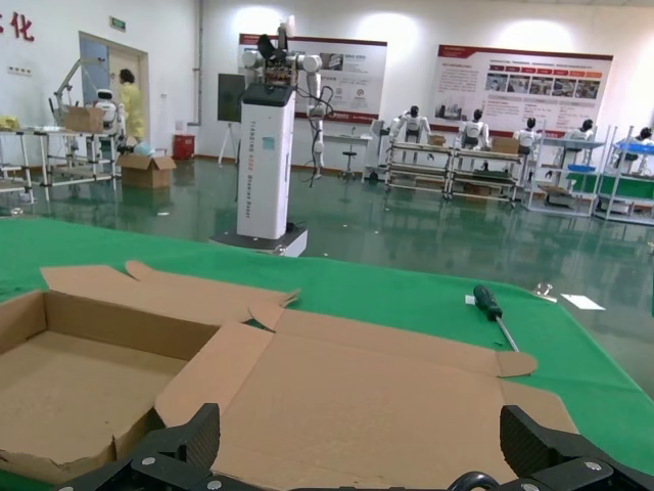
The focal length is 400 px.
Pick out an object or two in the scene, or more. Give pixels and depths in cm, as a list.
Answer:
- screwdriver (488,305): 63.7 cm

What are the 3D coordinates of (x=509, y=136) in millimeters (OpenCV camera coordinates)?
(2830, -1749, 6253)

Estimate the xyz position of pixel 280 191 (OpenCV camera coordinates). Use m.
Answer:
(-0.309, -0.356, 2.548)

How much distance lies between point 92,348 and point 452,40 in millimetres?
6853

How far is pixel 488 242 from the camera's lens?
405.7 centimetres

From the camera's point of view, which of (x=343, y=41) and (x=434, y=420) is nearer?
(x=434, y=420)

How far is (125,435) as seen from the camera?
273 millimetres

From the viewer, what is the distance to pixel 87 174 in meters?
4.824

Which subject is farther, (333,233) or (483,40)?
(483,40)

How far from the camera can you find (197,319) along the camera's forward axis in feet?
1.481

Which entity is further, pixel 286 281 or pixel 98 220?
pixel 98 220

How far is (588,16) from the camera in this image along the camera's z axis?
5.741m

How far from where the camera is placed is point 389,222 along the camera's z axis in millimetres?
4418

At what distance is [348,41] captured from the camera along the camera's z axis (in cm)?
627.2

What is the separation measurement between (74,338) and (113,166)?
17.481 ft

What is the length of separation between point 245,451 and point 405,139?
20.784 ft

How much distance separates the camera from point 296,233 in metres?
2.776

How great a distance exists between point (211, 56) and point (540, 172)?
555.9 cm
